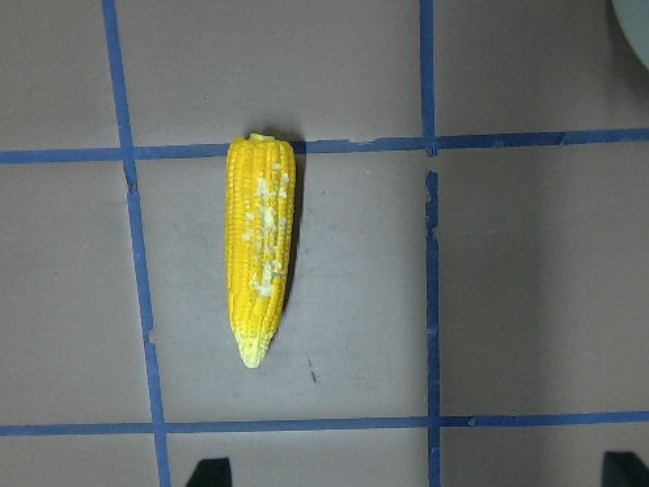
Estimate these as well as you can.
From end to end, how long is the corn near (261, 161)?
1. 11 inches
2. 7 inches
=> 2.
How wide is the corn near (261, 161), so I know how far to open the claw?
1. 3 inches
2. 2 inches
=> 2.
